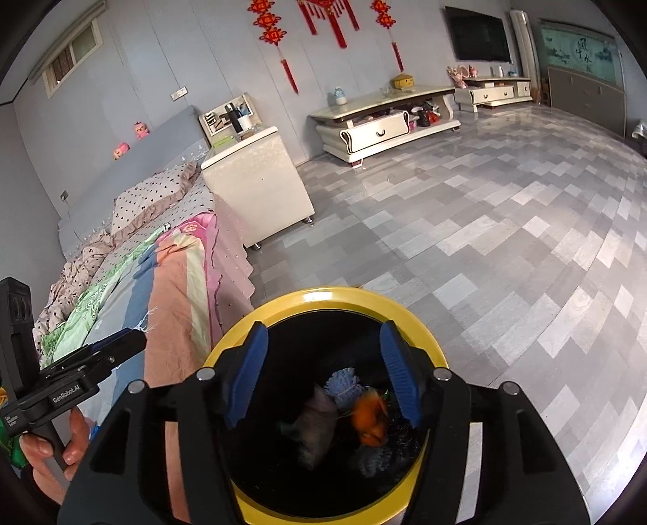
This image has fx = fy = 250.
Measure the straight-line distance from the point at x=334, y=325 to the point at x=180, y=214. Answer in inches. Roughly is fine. roughly 44 inches
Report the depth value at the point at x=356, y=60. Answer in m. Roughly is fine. roughly 1.87 meters
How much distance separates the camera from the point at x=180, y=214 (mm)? roughly 1072 millimeters
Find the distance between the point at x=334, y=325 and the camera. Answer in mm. roughly 290 millimeters
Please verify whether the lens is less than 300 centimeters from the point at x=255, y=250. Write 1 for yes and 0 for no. 1
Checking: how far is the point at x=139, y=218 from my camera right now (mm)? roughly 1359 millimeters
